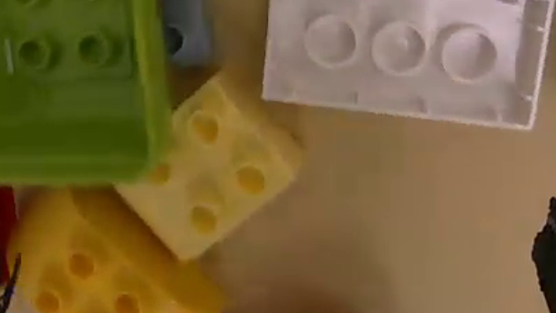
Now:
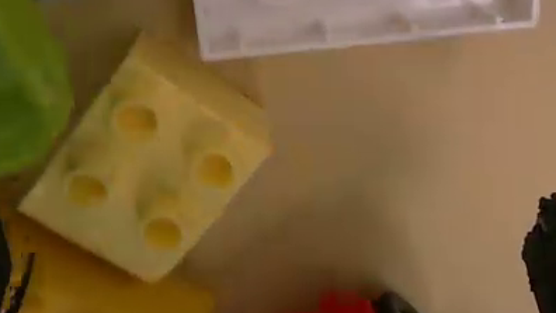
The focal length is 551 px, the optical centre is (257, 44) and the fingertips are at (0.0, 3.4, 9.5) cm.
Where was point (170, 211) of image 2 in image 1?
[212, 203]
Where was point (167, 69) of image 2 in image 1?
[236, 97]
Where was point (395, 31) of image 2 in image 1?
[414, 109]
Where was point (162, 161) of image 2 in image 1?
[215, 163]
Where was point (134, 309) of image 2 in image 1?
[165, 280]
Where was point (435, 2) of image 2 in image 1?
[452, 94]
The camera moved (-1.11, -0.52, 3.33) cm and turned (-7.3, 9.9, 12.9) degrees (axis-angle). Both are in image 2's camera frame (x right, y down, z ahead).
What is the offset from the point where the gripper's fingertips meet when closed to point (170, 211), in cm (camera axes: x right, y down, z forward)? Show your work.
Match in image 1: (212, 203)
Lens distortion: small
Corrected for the turn = (212, 203) rotated by (7.3, -9.9, -12.9) degrees = (146, 149)
Parallax in y = 149 − 211 = -62 px
Pixels from centre = 149 − 44 = 105 px
Depth = (focal length × move down − pixels from centre × move ahead) ÷ parallax = (551 × (-0.52) − 105 × 3.33) ÷ (-62) = (-286.52 − 349.65) ÷ (-62) = -636.17 ÷ (-62) = 10.3 cm
Right of the camera = (x − centre x) × depth ÷ focal length = (170 − 257) × 10.3 ÷ 551 = -1.6 cm
Down from the camera = (y − centre y) × depth ÷ focal length = (211 − 44) × 10.3 ÷ 551 = 3.1 cm
Offset = (right, down, depth) − fingertips = (-1.6, 3.1, 10.3) − (0.0, 3.4, 9.5) = (-1.6, -0.3, 0.8) cm
If I closed now, would that point be between the fingertips? maybe
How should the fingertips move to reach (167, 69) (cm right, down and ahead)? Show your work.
Match in image 1: (236, 97)
Lens distortion: small
Corrected for the turn = (236, 97) rotated by (7.3, -9.9, -12.9) degrees = (145, 42)
Parallax in y = 42 − 69 = -27 px
Pixels from centre = 42 − 44 = -2 px
Depth = (focal length × move down − pixels from centre × move ahead) ÷ parallax = (551 × (-0.52) − (-2) × 3.33) ÷ (-27) = (-286.52 − (-6.66)) ÷ (-27) = -279.86 ÷ (-27) = 10.4 cm
Right of the camera = (x − centre x) × depth ÷ focal length = (167 − 257) × 10.4 ÷ 551 = -1.7 cm
Down from the camera = (y − centre y) × depth ÷ focal length = (69 − 44) × 10.4 ÷ 551 = 0.5 cm
Offset = (right, down, depth) − fingertips = (-1.7, 0.5, 10.4) − (0.0, 3.4, 9.5) = (-1.7, -2.9, 0.9) cm
If I closed now, would that point be between the fingertips? no
